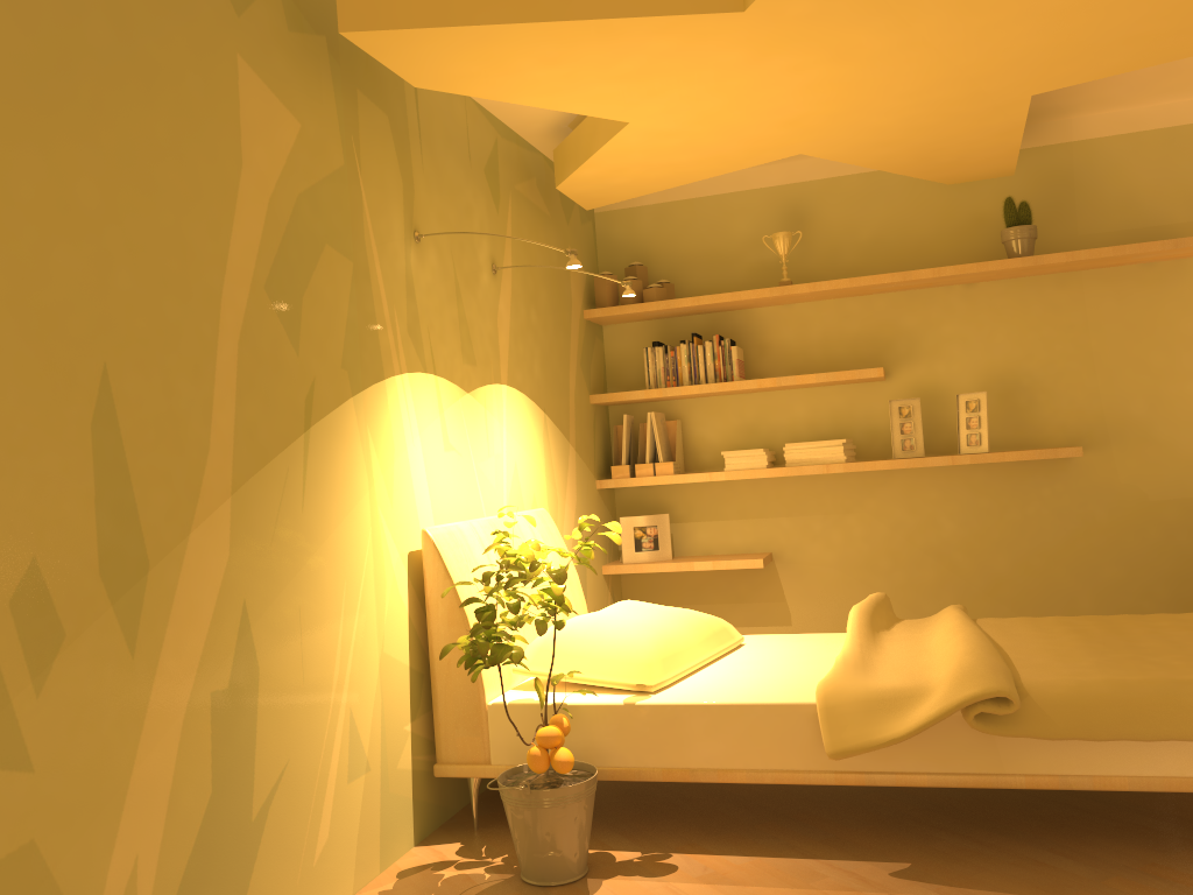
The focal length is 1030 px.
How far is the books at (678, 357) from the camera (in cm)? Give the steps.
Edge pixels: (678, 345), (680, 386)
Real span ≈ 19.2 cm
Span in pixels = √((680 − 678)² + (386 − 345)²) = 41 px
Distance from the camera = focal length × real span ÷ span in pixels = 1030 × 19.2 ÷ 41 = 482.3 cm
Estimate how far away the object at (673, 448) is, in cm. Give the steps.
Edge pixels: (668, 420), (668, 475)
Real span ≈ 26.1 cm
Span in pixels = 475 − 420 = 55 px
Distance from the camera = focal length × real span ÷ span in pixels = 1030 × 26.1 ÷ 55 = 488.8 cm
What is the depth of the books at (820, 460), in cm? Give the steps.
Edge pixels: (785, 463), (855, 458)
Real span ≈ 31.7 cm
Span in pixels = √((855 − 785)² + (463 − 458)²) = 70 px
Distance from the camera = focal length × real span ÷ span in pixels = 1030 × 31.7 ÷ 70 = 466.4 cm
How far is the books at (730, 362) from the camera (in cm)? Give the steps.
Edge pixels: (728, 338), (732, 380)
Real span ≈ 19.9 cm
Span in pixels = √((732 − 728)² + (380 − 338)²) = 42 px
Distance from the camera = focal length × real span ÷ span in pixels = 1030 × 19.9 ÷ 42 = 488.0 cm
